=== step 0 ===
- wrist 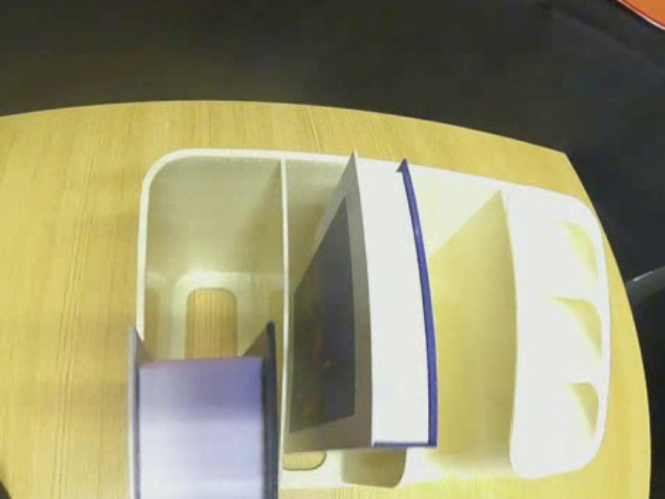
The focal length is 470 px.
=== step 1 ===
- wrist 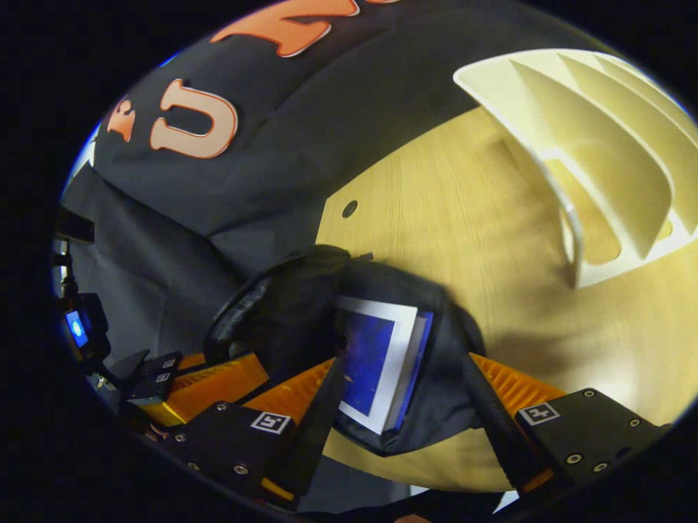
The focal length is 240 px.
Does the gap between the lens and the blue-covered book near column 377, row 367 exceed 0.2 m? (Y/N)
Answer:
Y.
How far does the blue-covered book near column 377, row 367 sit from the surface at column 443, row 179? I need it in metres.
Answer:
About 0.353 m.
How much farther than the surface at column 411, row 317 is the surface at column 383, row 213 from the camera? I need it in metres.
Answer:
About 0.225 m.
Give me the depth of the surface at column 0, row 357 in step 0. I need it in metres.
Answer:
About 0.334 m.
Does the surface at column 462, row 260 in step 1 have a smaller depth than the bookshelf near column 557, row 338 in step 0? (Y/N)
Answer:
Y.
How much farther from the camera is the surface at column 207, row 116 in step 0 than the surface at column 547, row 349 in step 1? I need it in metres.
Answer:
0.404 m.
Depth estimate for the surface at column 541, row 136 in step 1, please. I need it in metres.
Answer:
About 0.187 m.
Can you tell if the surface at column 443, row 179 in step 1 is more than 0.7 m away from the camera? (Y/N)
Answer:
N.
